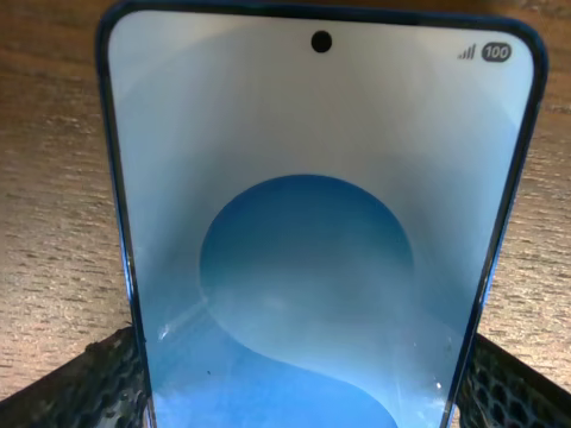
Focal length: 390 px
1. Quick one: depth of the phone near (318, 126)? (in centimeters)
Roughly 6.6cm
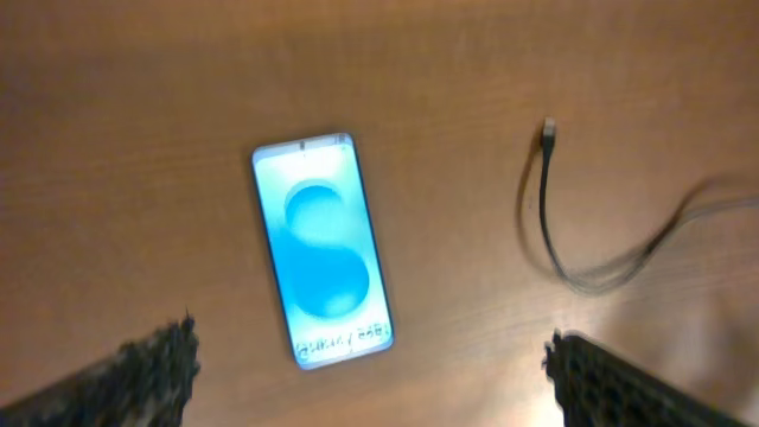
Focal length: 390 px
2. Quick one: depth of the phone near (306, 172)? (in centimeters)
Roughly 28.5cm
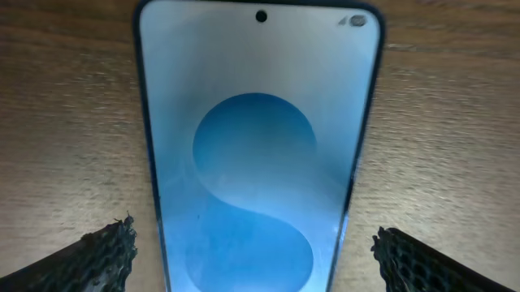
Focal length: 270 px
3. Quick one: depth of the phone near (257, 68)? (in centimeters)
Roughly 9.0cm
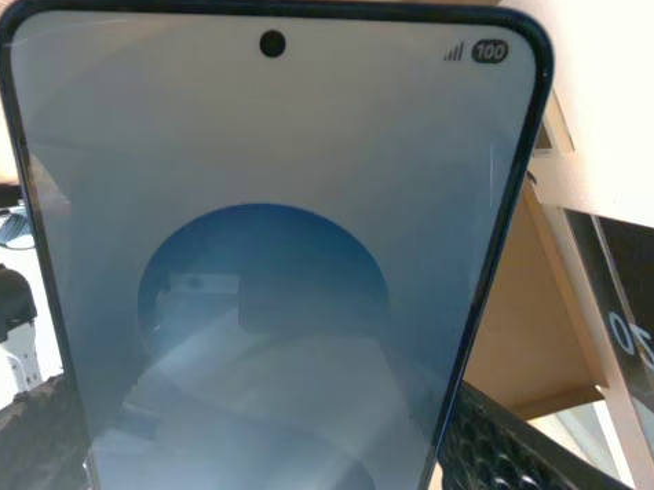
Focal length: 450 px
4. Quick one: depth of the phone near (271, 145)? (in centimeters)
Roughly 6.7cm
